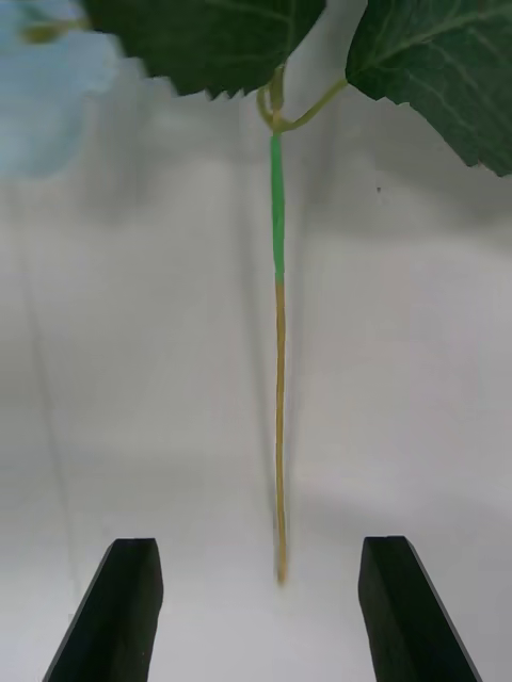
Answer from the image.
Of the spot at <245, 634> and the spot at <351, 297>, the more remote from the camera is the spot at <245, 634>.
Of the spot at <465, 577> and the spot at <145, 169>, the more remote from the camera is the spot at <465, 577>.
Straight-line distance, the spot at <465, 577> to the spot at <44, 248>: 22.9 centimeters.
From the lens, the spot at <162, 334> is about 17.2 centimeters away.
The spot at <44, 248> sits 16.8 centimeters from the camera.
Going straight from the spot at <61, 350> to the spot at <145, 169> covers 8.6 centimeters.
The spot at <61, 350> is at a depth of 18.3 centimeters.
